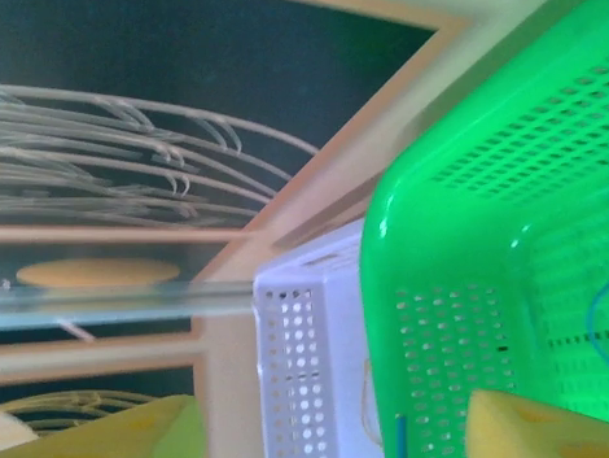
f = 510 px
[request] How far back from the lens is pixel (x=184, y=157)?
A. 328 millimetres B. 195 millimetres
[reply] A
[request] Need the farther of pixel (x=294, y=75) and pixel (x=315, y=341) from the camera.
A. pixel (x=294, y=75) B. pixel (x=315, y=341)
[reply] B
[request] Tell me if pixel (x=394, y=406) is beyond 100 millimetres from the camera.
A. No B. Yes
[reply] B
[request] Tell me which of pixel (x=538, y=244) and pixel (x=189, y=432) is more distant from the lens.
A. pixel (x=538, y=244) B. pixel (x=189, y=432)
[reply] A
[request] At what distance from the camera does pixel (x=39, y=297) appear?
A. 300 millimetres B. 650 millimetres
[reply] B
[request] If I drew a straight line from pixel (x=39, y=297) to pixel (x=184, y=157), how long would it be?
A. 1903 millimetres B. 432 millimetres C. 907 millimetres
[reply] B
